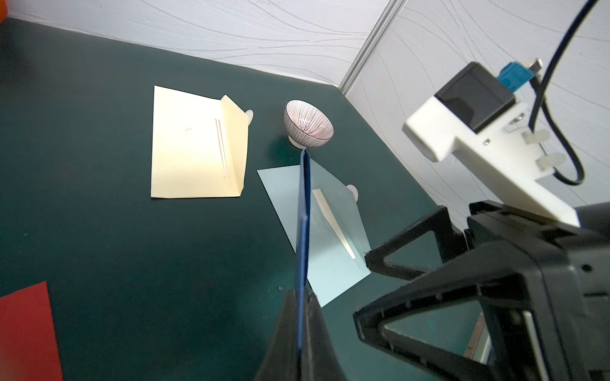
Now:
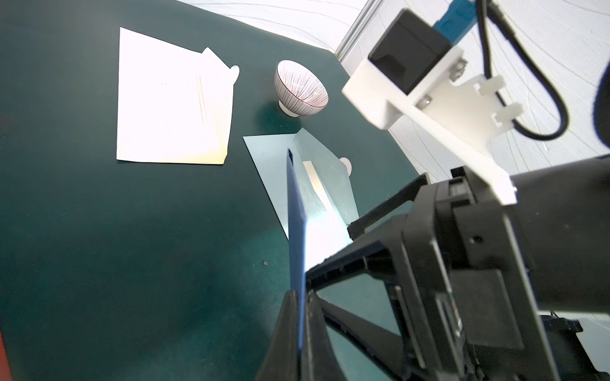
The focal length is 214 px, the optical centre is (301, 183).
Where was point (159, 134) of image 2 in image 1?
[185, 173]
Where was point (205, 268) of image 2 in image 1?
[225, 294]
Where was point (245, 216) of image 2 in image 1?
[260, 244]
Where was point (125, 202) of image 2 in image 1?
[157, 235]
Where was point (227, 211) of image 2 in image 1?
[244, 240]
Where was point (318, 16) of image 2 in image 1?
[321, 58]
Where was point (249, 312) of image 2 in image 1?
[265, 336]
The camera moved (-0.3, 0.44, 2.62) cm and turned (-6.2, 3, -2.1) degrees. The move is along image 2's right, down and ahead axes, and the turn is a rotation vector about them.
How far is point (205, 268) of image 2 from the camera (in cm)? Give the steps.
In image 1: (225, 294)
Lens distortion: small, but non-square pixels can throw off triangulation
Depth: about 21.4 cm
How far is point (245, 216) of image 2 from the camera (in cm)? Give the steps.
In image 1: (260, 244)
Lens distortion: small
Without the rotation = (260, 244) rotated by (6.2, -3, 2.1) degrees = (248, 218)
Disparity in x = 248 - 245 = 3 px, too small to triangulate
Depth: about 26.6 cm
